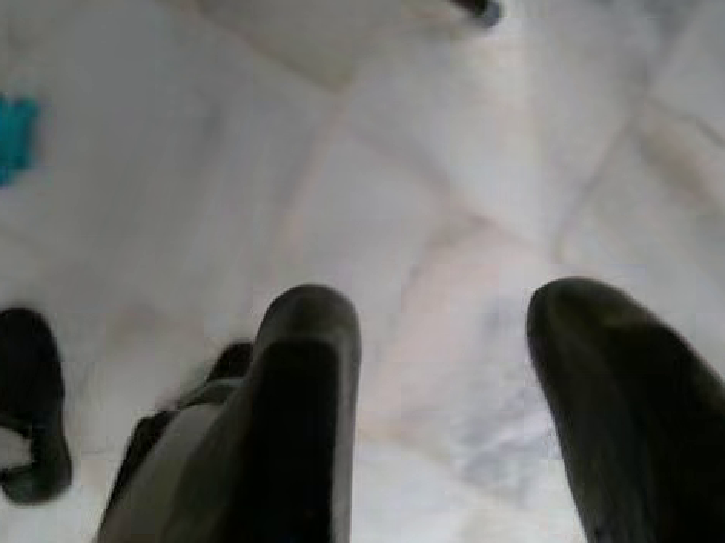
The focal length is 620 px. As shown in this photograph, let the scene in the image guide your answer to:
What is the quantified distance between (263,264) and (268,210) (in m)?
0.054

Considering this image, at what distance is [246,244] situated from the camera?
2.053ft

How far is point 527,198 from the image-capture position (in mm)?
651

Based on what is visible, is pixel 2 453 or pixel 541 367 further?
pixel 2 453

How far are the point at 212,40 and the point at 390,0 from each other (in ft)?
0.616

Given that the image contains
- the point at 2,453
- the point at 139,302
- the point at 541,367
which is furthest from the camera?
the point at 139,302

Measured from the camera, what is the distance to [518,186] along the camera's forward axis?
0.650 m

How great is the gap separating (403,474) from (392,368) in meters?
0.109

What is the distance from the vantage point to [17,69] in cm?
61.7

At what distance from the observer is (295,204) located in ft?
2.070

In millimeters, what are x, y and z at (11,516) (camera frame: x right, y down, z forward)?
(-349, 243, 607)

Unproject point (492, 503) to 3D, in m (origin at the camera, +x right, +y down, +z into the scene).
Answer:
(0.134, 0.240, 0.637)

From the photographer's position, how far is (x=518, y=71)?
2.147 feet

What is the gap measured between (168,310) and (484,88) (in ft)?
1.300

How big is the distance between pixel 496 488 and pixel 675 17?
0.545 meters

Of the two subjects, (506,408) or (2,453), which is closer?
(2,453)

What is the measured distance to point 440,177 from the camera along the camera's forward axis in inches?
25.37

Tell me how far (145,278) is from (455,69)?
38.2 cm

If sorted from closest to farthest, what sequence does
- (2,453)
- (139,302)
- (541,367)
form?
(541,367) → (2,453) → (139,302)

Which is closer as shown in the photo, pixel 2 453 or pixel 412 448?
pixel 2 453

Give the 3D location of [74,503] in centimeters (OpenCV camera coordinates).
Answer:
(-28.7, 23.2, 61.0)

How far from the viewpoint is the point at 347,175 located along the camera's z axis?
2.089ft

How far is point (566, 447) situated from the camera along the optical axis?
89 millimetres
